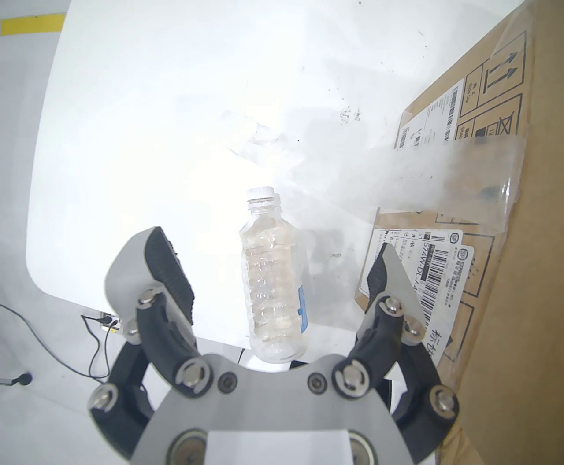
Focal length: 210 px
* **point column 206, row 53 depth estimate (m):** 0.244
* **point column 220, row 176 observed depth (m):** 0.259
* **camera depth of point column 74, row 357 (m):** 0.962
